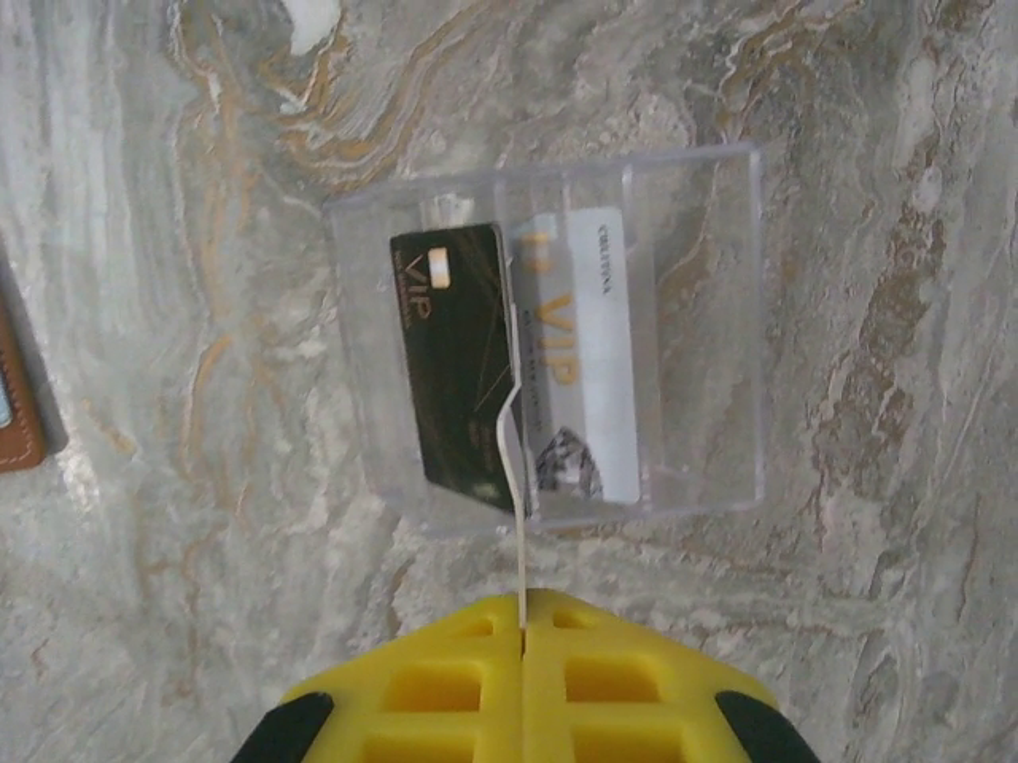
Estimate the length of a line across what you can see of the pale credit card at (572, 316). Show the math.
Physical span ~ 8.5 cm
Edges: (566, 214), (584, 496)
Span in pixels = sqrt((584 - 566)**2 + (496 - 214)**2) = 283 px
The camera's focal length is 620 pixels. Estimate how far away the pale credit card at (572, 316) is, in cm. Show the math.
Distance = focal length * physical span / span in pixels = 620 * 8.5 / 283 = 18.6 cm
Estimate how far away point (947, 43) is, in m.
0.23
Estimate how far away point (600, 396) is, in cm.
18.1
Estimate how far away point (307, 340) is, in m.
0.21
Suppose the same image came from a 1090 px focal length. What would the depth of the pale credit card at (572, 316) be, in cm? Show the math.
Distance = focal length * physical span / span in pixels = 1090 * 8.5 / 283 = 32.7 cm
